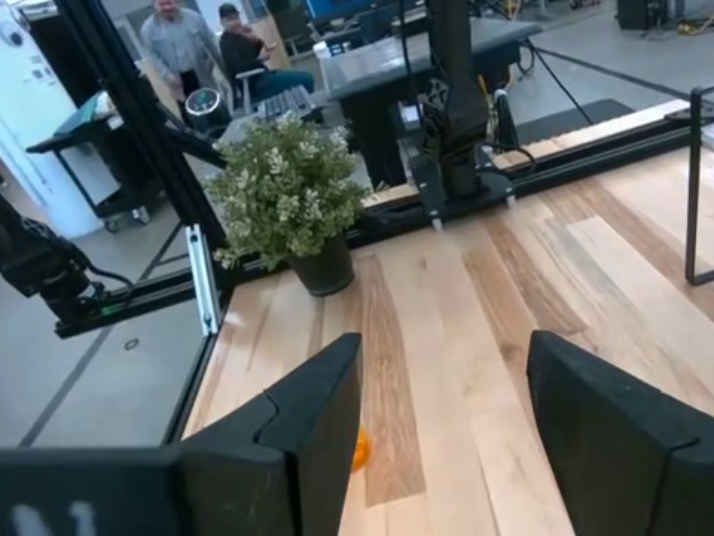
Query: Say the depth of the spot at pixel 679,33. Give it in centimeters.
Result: That's 379.0 cm.
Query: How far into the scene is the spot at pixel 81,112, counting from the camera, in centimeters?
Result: Close to 389.2 cm.
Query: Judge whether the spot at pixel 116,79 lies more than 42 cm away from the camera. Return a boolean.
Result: true
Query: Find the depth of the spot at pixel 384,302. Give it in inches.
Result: It's 22.3 in away.
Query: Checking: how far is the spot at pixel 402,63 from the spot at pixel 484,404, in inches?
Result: It comes to 32.8 in.
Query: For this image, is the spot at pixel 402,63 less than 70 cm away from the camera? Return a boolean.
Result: false
